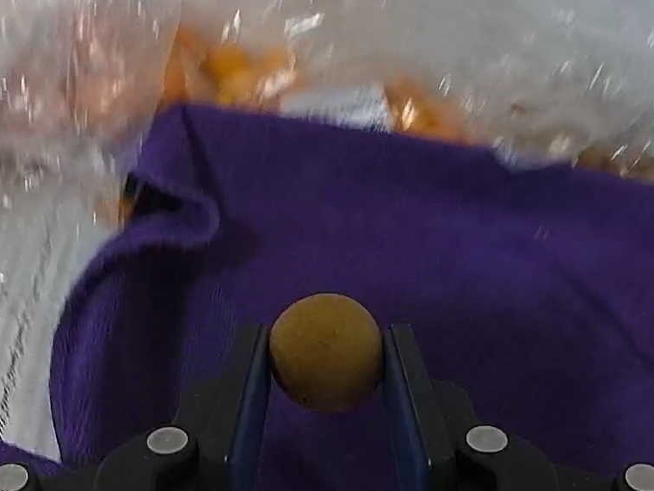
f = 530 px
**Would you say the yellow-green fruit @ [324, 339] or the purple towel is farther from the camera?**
The purple towel.

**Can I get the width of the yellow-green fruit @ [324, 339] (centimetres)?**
2.4 centimetres.

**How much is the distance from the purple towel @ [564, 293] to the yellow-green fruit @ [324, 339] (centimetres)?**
18.4 centimetres.

